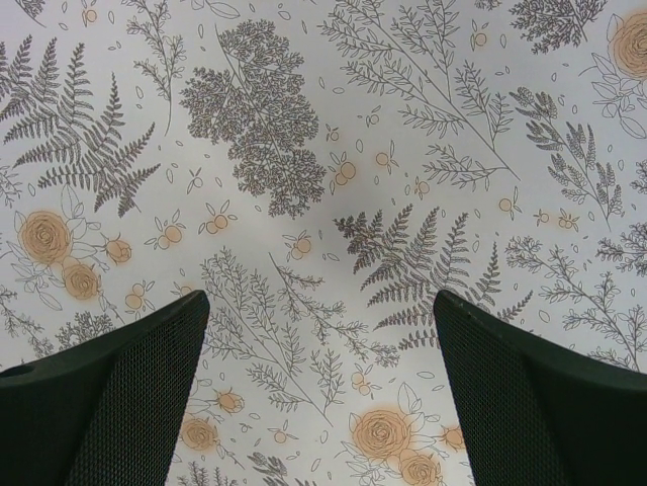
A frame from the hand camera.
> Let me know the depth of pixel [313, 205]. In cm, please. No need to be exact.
27 centimetres
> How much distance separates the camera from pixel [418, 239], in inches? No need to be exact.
11 inches
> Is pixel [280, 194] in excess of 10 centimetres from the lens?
Yep
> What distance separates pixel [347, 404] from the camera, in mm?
295 millimetres
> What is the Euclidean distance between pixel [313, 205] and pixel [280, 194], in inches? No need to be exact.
1 inch
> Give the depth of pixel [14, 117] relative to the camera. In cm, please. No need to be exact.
28 centimetres
